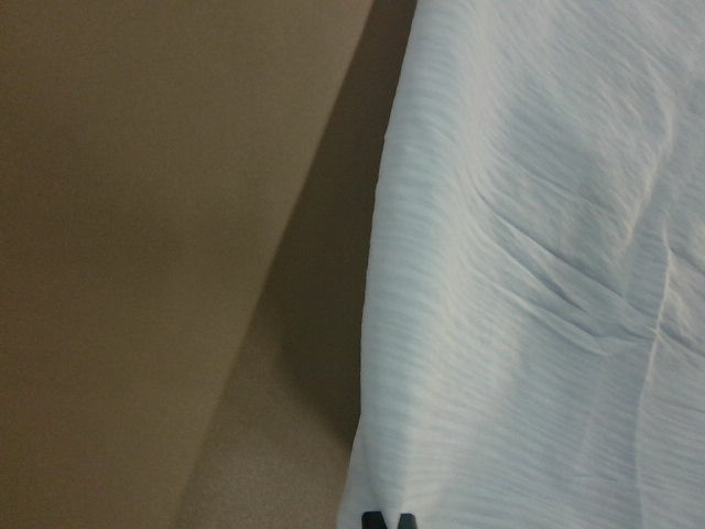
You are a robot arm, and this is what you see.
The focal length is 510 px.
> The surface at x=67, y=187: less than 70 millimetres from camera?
no
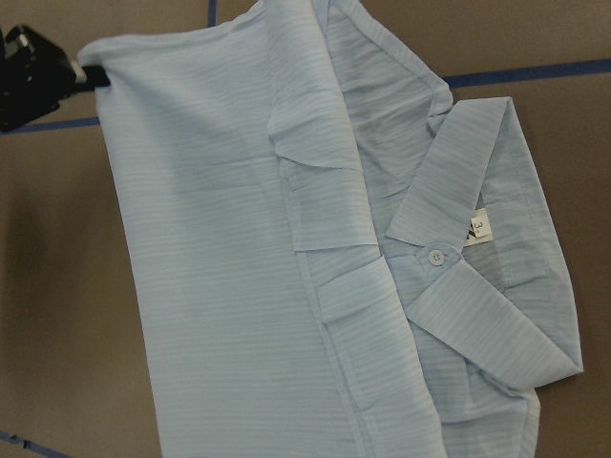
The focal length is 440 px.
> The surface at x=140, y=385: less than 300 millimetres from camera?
no
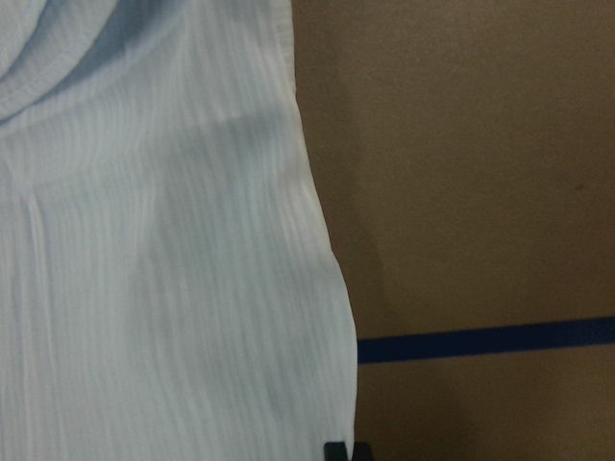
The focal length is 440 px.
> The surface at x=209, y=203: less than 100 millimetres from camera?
no
